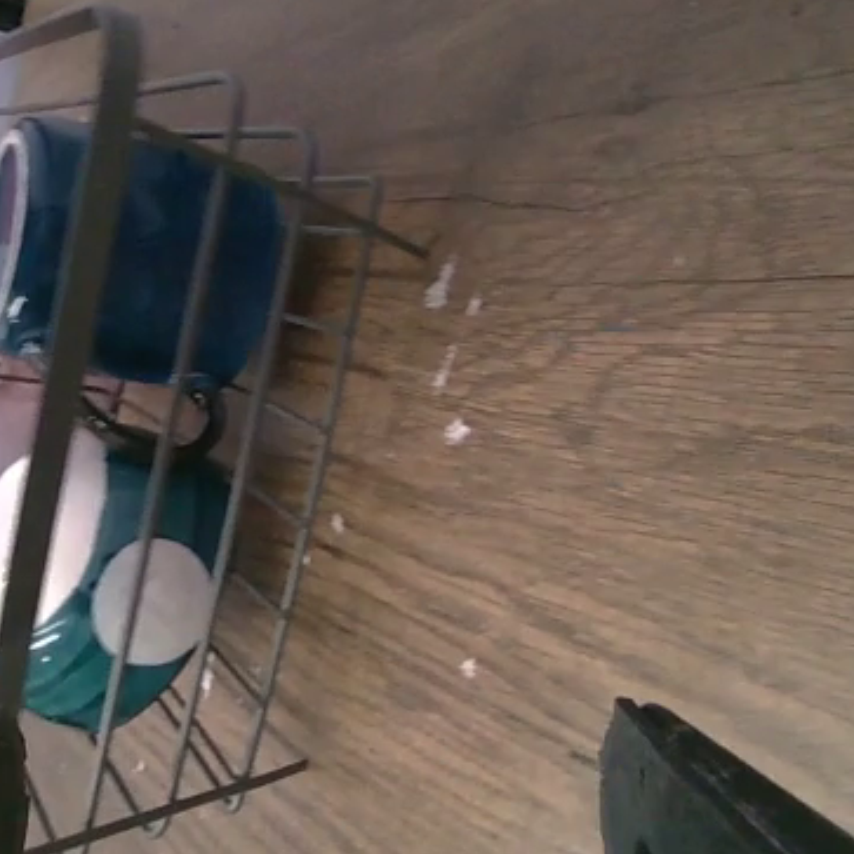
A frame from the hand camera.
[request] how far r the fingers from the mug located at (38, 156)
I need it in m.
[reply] 0.238
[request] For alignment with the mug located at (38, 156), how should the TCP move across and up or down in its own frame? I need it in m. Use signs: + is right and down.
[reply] [-0.085, -0.027]
